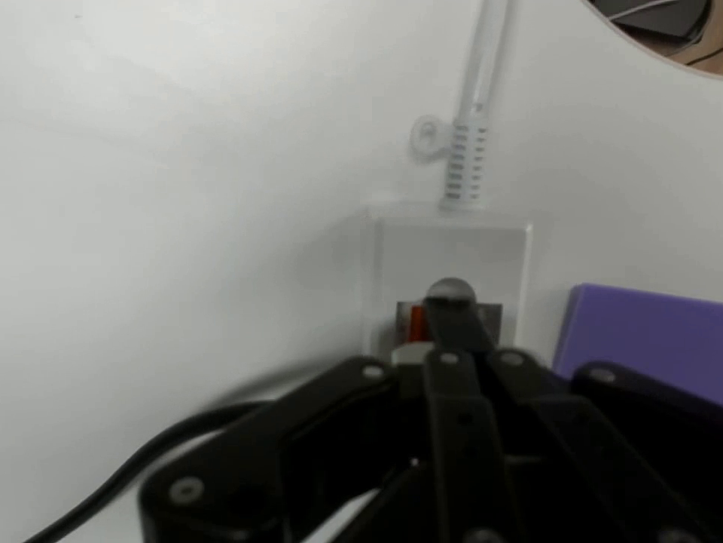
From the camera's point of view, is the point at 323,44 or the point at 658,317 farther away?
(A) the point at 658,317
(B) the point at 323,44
(A) the point at 658,317
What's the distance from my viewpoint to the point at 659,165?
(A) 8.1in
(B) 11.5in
(A) 8.1in
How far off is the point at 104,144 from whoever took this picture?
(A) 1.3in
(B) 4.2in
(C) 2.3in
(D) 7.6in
(D) 7.6in
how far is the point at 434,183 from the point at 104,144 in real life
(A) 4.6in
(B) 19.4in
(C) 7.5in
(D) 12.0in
(A) 4.6in
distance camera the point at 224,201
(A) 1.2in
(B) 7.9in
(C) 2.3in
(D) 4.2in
(B) 7.9in
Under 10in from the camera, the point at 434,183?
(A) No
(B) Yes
(B) Yes
